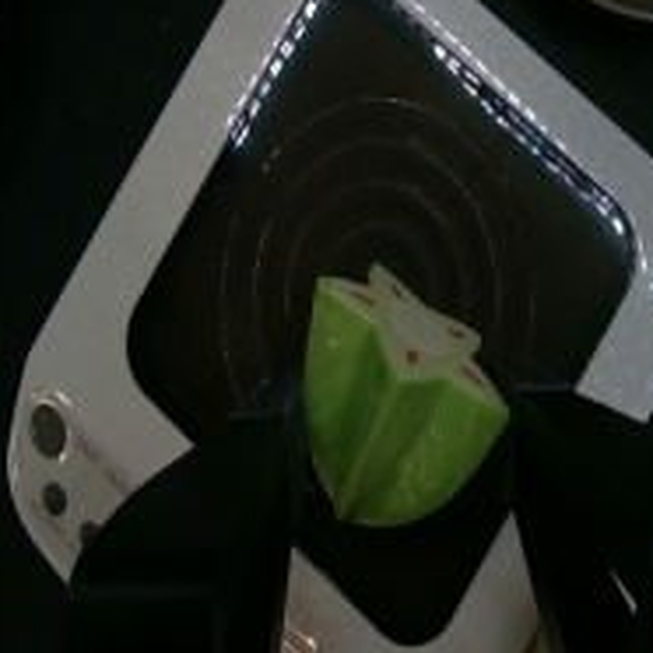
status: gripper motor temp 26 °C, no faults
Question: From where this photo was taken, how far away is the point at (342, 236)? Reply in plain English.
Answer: In camera coordinates, the point at (342, 236) has a depth of 15.2 cm.

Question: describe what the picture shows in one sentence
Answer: A dim view of two black gripper fingers on either side of a cut green star fruit, over a black cooktop with ring markings and a pale frame.

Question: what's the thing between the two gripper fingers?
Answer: It's a cut piece of green star fruit, possibly a toy one.

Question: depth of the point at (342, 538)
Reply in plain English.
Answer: The depth at the point at (342, 538) is 14.7 cm.

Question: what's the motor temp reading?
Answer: The gripper motor is at 26 °C.

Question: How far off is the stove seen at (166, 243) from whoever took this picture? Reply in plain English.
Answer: The range from the camera to the stove seen at (166, 243) is 15.6 cm.

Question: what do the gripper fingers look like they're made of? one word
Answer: Plastic

